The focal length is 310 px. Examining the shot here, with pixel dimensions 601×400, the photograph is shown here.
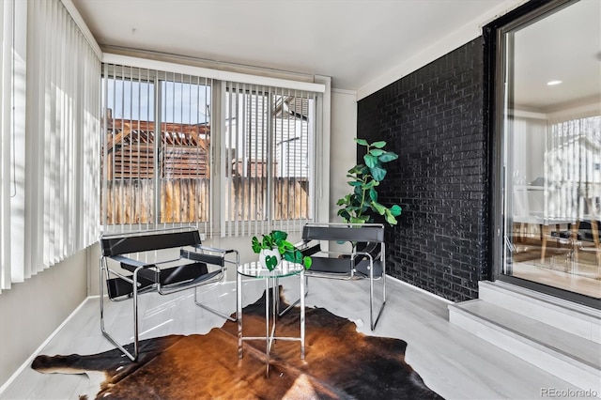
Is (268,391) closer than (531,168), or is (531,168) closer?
(268,391)

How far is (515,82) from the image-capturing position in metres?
2.78

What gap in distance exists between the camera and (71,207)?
2.64 metres

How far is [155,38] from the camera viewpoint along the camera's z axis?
11.0 feet

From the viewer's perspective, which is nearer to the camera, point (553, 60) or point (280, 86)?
point (553, 60)

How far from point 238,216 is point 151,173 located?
3.72 ft

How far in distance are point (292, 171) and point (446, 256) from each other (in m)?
2.18

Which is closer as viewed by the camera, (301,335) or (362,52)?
(301,335)

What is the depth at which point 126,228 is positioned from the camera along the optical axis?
3.50 m

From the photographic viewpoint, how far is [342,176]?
4.89 metres

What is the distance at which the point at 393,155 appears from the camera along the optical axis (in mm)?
3686

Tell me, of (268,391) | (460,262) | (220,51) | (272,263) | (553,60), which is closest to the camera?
(268,391)

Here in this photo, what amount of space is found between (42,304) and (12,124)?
1332 mm

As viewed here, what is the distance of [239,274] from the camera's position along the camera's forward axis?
2164mm

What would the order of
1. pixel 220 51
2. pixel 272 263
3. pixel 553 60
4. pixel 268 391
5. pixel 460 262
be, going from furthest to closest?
pixel 220 51 > pixel 460 262 > pixel 553 60 > pixel 272 263 > pixel 268 391

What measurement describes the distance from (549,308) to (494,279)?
1.73 feet

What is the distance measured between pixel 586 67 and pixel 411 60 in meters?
1.76

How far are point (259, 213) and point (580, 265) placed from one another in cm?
323

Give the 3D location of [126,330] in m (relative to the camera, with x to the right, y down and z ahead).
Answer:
(-1.45, 1.08, 2.58)

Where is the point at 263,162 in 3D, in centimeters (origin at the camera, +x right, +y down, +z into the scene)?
(-49, -49, 412)

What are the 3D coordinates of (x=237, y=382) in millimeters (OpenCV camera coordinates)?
(-383, 1102, 1877)

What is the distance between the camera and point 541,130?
8.78 ft

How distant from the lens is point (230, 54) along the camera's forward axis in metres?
3.75
